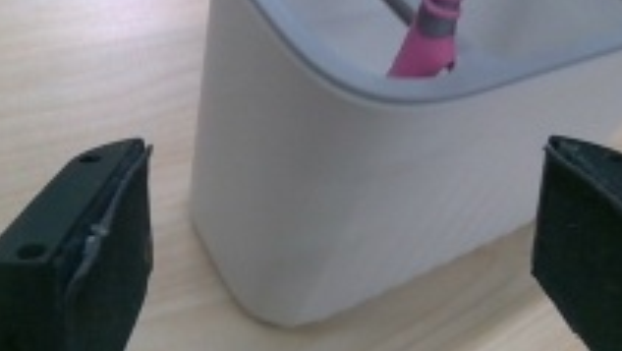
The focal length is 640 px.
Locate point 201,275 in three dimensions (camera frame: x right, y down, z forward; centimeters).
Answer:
(-3.7, 3.4, 21.7)

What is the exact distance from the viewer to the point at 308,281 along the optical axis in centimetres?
18.6

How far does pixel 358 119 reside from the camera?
12.9cm

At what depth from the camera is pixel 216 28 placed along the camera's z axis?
15.8 cm

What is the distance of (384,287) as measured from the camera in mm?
222

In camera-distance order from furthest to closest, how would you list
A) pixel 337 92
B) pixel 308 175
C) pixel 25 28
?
pixel 25 28 > pixel 308 175 > pixel 337 92

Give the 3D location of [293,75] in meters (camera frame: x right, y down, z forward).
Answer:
(-0.004, -0.021, 0.132)

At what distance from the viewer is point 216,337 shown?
8.08 inches

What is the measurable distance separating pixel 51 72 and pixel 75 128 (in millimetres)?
33

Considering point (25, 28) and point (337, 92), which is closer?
point (337, 92)

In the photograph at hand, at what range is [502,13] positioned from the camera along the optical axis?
250 millimetres

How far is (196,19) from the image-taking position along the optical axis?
30.1 centimetres

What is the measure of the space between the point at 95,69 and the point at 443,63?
0.18 meters

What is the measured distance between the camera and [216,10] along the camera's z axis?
156 mm

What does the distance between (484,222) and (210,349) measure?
101mm

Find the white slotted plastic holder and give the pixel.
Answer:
(367, 172)

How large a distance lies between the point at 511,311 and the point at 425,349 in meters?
0.04

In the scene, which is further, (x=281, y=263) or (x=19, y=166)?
(x=19, y=166)
